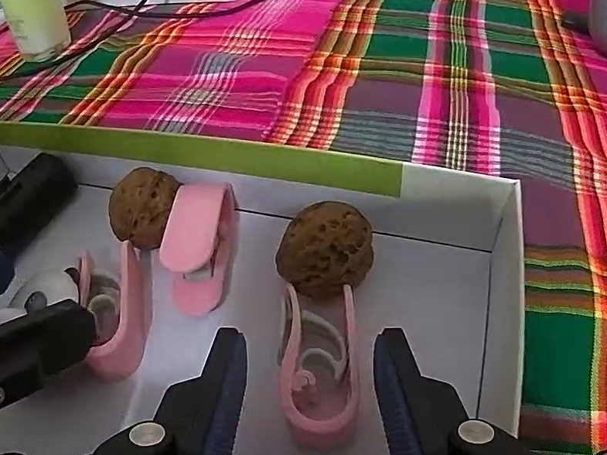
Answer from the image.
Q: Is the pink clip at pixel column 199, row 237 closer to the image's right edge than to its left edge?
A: No.
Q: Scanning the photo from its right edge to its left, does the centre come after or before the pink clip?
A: Before.
